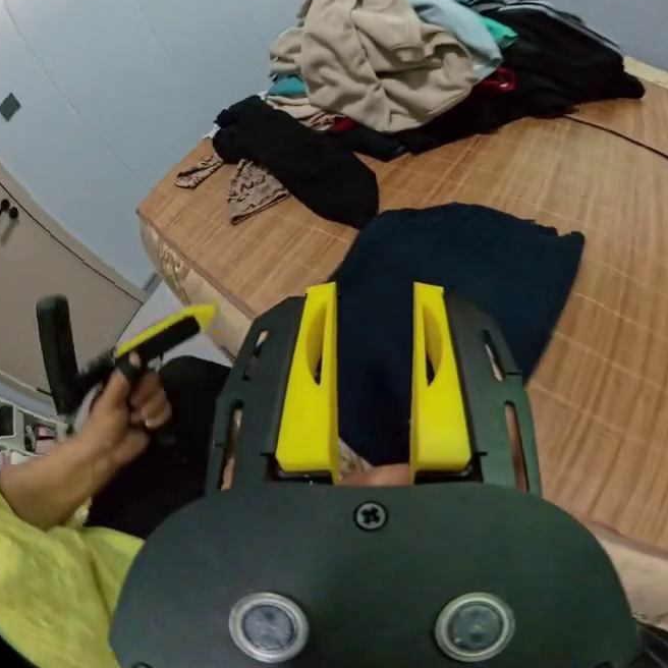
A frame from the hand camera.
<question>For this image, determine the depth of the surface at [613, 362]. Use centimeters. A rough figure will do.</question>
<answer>24 centimeters</answer>
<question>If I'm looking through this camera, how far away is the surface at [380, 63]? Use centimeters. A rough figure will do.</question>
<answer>42 centimeters</answer>
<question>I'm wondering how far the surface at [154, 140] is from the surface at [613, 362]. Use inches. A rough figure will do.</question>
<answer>78 inches</answer>
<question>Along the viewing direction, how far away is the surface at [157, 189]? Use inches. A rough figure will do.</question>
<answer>35 inches</answer>
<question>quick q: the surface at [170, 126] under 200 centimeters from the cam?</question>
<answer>yes</answer>
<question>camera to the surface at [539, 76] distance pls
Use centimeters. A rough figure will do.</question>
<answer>37 centimeters</answer>
